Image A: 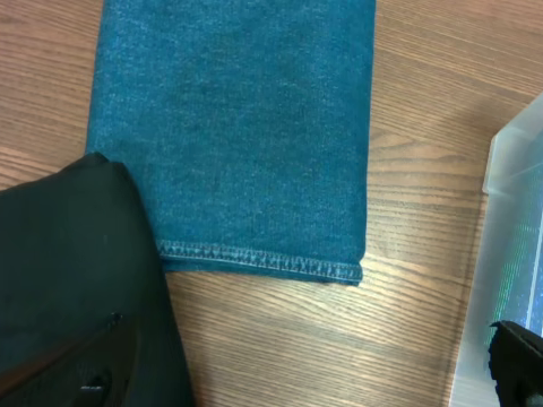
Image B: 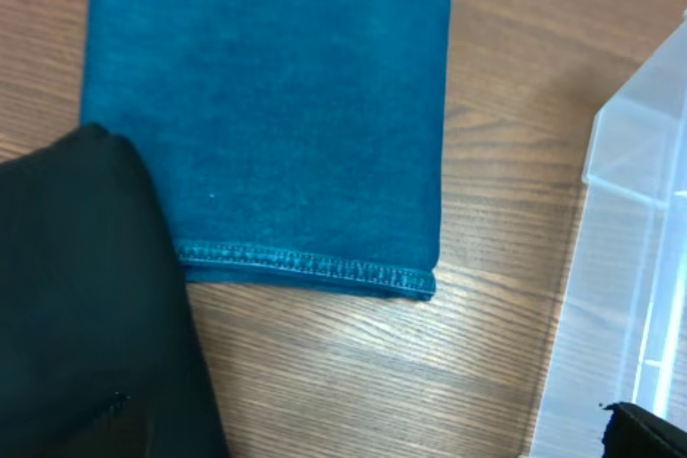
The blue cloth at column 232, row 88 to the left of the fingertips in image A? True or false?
True.
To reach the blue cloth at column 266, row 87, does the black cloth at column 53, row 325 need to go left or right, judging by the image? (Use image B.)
Right.
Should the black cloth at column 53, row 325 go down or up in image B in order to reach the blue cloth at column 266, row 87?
Up.
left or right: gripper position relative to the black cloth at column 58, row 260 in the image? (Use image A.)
Right.
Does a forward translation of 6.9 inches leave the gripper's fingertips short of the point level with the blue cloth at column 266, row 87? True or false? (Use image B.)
True.
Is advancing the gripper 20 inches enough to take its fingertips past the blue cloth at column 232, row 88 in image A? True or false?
True.
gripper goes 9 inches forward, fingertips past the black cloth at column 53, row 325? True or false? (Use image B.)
True.
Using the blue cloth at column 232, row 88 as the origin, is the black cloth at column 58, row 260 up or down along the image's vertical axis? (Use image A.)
Down.
